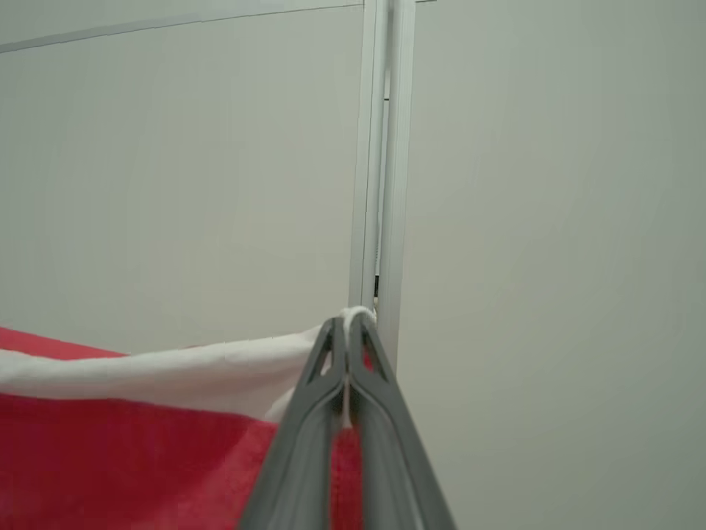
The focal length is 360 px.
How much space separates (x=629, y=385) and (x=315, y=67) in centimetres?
58.7

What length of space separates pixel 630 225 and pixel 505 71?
0.253 meters

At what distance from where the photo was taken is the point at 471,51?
51.3 centimetres

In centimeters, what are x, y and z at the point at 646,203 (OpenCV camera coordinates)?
(35.3, -7.4, 44.5)

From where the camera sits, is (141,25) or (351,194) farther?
(141,25)

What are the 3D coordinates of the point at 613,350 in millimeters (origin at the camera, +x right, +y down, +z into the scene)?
(316, 103, 437)

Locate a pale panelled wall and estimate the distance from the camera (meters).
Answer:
[571,221], 0.464 meters

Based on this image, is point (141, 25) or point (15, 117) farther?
point (15, 117)

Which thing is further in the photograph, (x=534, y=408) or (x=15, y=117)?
(x=15, y=117)

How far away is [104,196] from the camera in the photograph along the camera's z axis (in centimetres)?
61.3

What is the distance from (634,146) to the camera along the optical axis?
0.455m

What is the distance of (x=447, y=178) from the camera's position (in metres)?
0.506

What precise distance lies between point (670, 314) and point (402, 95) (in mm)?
430

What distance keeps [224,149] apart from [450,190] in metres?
0.343

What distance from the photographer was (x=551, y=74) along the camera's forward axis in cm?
48.6

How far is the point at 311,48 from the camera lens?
54.6 centimetres

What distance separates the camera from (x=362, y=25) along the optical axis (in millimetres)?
530

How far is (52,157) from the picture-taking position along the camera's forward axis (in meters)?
0.645
